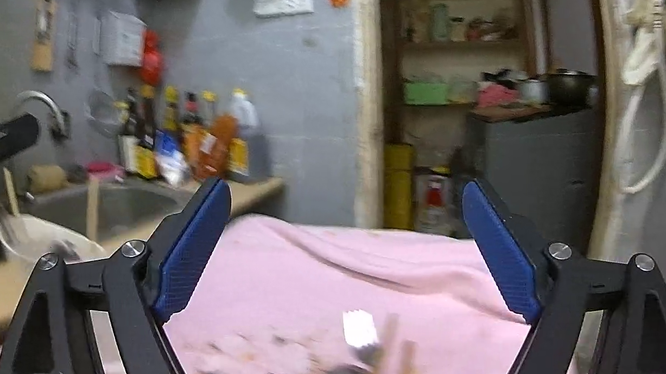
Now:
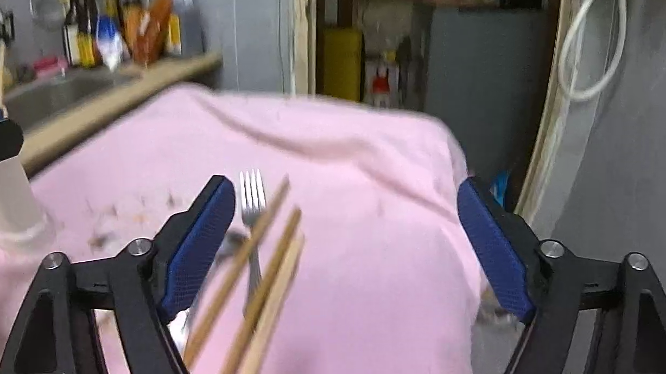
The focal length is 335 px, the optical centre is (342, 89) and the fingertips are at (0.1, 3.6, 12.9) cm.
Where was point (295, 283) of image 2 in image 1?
out of view
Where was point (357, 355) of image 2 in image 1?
out of view
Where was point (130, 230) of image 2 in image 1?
[241, 369]
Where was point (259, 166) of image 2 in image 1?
[361, 303]
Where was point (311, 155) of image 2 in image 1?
[408, 287]
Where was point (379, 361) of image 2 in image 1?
out of view
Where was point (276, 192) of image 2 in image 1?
[384, 328]
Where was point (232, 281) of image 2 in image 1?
out of view
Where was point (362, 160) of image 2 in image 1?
[461, 290]
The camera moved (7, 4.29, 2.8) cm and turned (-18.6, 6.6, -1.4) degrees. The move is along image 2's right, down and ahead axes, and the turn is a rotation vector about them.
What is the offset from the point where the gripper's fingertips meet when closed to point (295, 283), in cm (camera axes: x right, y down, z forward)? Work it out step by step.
Same point in image 1: out of view, so can't triangulate
Depth by eye ~ 21.7 cm
Right of the camera ~ -3.5 cm
Down from the camera ~ 14.4 cm
From the fingertips = (right, down, depth) - fingertips = (-3.5, 14.4, 21.7) - (0.1, 3.6, 12.9) = (-3.6, 10.8, 8.8) cm
Would the fingertips close on that exact spot? no
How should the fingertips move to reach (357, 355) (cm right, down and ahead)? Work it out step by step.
Same point in image 1: out of view, so can't triangulate
Depth by eye ~ 15.5 cm
Right of the camera ~ 0.9 cm
Down from the camera ~ 16.1 cm
From the fingertips = (right, down, depth) - fingertips = (0.9, 16.1, 15.5) - (0.1, 3.6, 12.9) = (0.8, 12.5, 2.6) cm
Would the fingertips close on that exact spot? no
